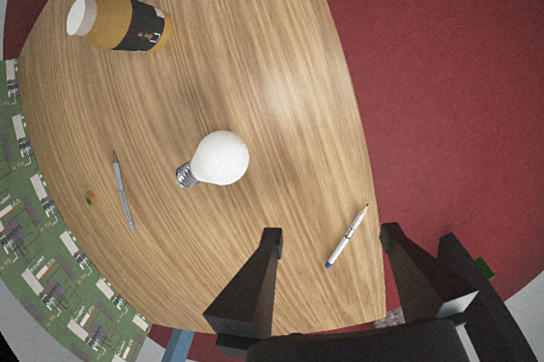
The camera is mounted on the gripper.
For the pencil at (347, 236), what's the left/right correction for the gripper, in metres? Best guess: 0.038 metres right.
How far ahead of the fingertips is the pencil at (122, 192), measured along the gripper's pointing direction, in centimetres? Close to 10.9 centimetres.
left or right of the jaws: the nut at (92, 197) I'd say left.
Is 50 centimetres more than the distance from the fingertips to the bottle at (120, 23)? Yes
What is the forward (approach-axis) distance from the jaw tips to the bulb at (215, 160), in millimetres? About 66 millimetres, forward only.
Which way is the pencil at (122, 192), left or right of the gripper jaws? The pencil at (122, 192)? left.
